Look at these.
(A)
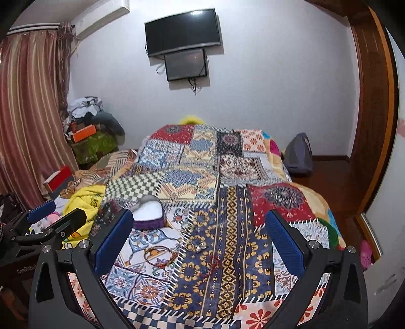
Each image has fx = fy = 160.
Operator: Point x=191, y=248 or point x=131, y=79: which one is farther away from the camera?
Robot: My answer is point x=131, y=79.
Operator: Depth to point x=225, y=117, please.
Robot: Somewhere near 155 centimeters.
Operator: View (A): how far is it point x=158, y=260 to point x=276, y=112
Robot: The distance is about 163 centimeters.
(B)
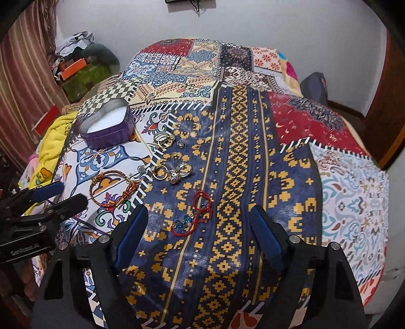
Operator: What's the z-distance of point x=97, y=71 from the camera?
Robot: It's 117 centimeters away.
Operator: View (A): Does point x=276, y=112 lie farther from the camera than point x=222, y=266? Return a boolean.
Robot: True
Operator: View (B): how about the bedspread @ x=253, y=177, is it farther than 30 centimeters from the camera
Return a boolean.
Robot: False
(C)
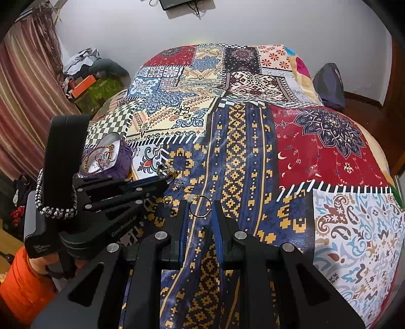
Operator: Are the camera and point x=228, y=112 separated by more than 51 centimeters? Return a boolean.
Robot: False
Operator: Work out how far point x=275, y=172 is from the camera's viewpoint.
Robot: Approximately 15 centimeters.
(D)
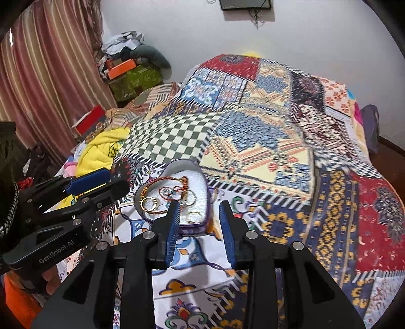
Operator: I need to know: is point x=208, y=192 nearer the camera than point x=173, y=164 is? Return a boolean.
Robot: True
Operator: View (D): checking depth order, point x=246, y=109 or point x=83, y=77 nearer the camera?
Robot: Point x=246, y=109, it seems.
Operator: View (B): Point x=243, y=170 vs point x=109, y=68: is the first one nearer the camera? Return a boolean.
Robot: True
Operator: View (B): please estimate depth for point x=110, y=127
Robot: 19 centimeters from the camera.
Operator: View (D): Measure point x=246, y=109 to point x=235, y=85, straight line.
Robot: About 26 centimeters.
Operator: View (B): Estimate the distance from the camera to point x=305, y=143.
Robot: Around 14 centimeters.
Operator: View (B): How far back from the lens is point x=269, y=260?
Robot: Somewhere near 7 centimeters.
